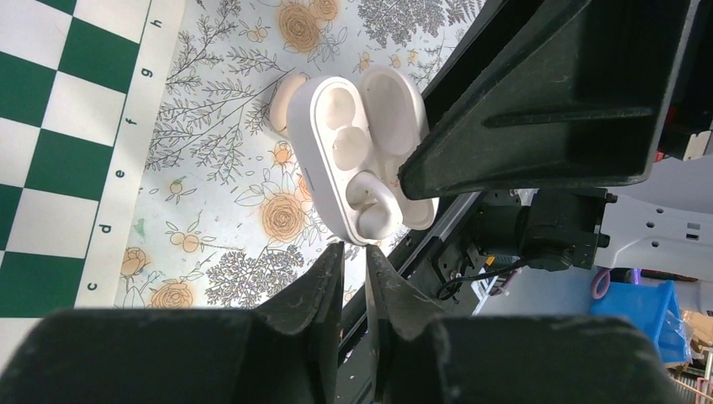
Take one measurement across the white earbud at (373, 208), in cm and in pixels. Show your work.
Physical size ≈ 2.6 cm
Edge pixels: (359, 172), (385, 237)
Size in the image = √((385 - 359)² + (237 - 172)²) = 70 px
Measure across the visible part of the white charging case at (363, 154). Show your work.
Physical size ≈ 5.6 cm
Edge pixels: (347, 81), (382, 238)
Size in the image = √((382 - 347)² + (238 - 81)²) = 161 px
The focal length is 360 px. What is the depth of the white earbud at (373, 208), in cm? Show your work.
Depth = focal length × physical size / size in the image = 360 × 2.6 / 70 = 13.4 cm
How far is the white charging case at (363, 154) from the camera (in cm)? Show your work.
Depth = focal length × physical size / size in the image = 360 × 5.6 / 161 = 12.5 cm
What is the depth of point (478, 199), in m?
0.478
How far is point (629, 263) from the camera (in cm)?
34.2
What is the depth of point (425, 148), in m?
0.119
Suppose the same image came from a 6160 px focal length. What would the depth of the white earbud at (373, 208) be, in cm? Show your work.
Depth = focal length × physical size / size in the image = 6160 × 2.6 / 70 = 228.8 cm
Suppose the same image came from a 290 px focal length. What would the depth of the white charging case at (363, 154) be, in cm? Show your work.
Depth = focal length × physical size / size in the image = 290 × 5.6 / 161 = 10.1 cm
